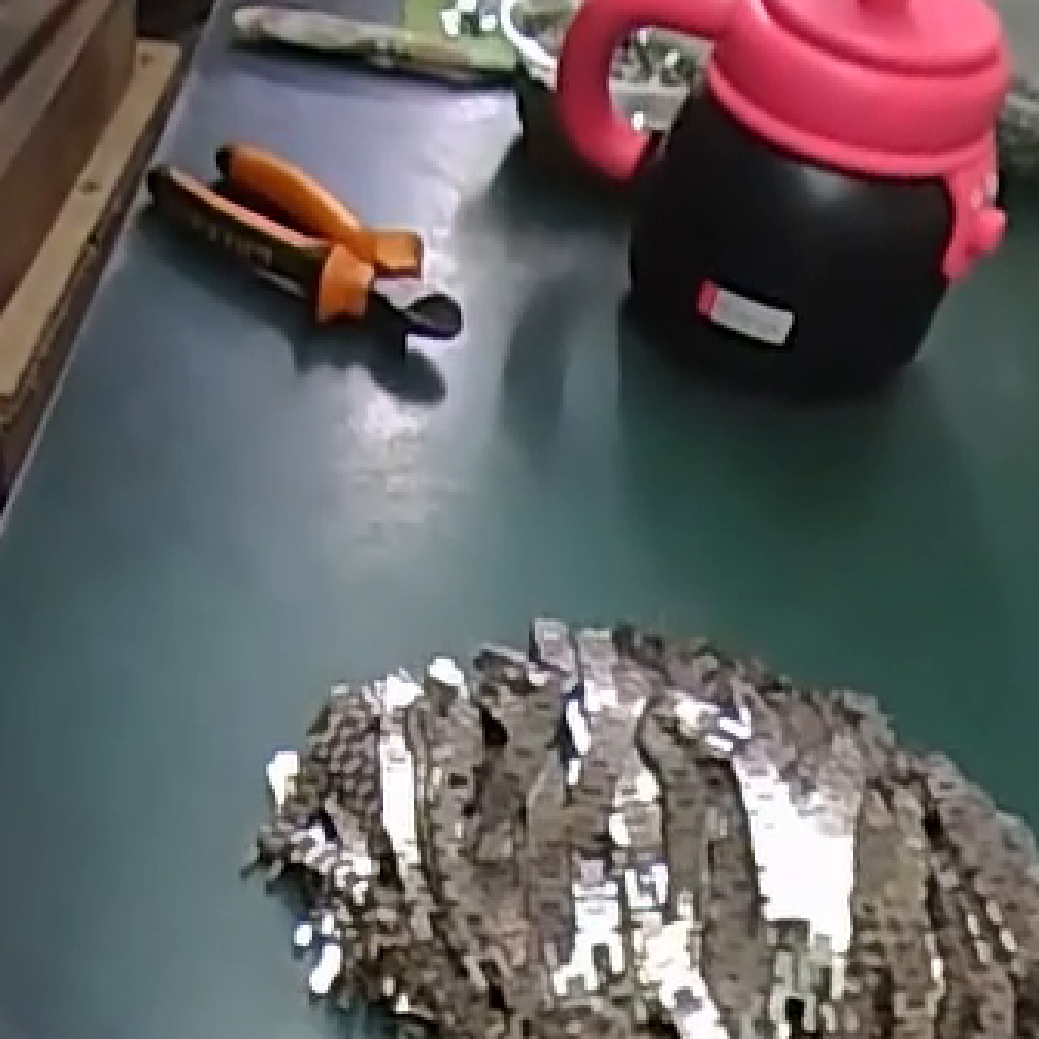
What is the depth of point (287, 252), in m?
0.664
